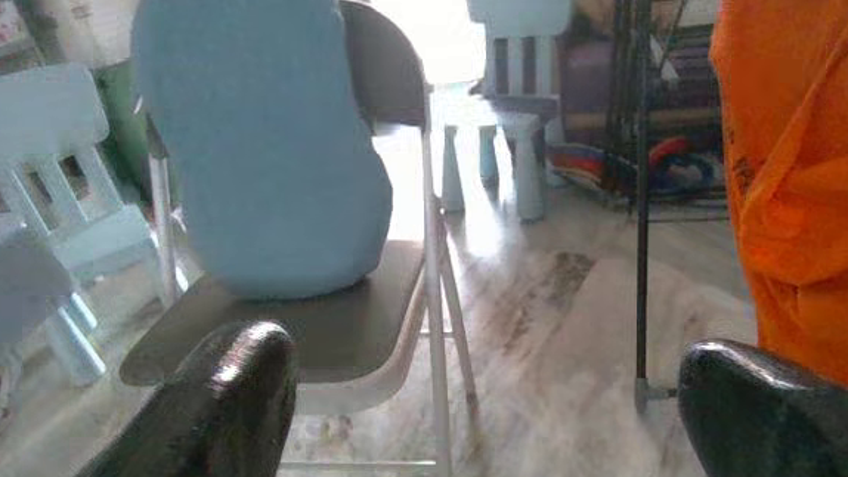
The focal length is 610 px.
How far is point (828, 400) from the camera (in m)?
0.075
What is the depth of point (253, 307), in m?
0.836
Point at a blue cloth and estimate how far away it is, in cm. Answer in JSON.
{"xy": [238, 46], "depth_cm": 77.1}
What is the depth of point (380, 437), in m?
1.157
